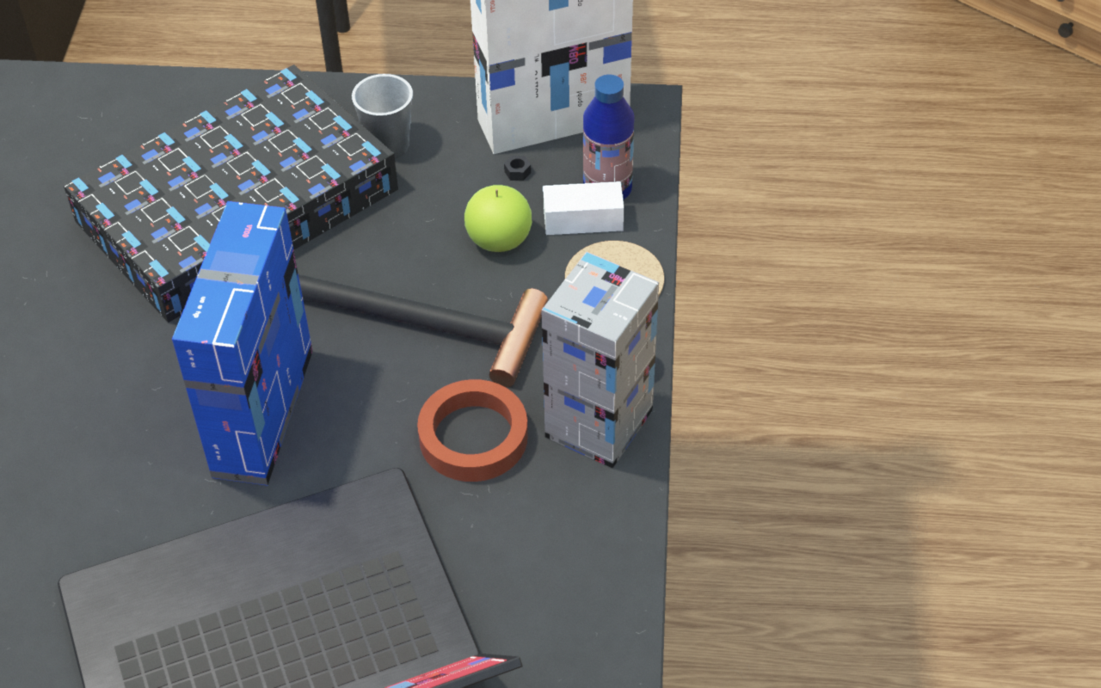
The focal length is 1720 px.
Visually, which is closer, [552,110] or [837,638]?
[552,110]

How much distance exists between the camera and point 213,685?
1490mm

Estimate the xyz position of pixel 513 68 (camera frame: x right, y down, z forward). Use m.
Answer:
(-0.039, -0.294, 1.836)

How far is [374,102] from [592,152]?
0.265 m

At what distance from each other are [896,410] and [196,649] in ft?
4.860

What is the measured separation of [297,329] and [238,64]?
66.87 inches

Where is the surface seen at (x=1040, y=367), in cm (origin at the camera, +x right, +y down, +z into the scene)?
(78.5, 3.8, 276.3)

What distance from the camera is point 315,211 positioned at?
1.818 metres

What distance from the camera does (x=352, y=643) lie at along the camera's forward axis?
151.5cm

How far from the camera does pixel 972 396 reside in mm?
2728

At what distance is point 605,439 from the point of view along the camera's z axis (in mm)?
1618

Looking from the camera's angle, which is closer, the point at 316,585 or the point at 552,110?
the point at 316,585

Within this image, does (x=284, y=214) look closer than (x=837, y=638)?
Yes

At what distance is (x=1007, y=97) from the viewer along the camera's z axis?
316.8 cm

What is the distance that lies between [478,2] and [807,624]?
1110 mm

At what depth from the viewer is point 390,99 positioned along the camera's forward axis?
6.280 ft

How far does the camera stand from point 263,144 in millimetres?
1857
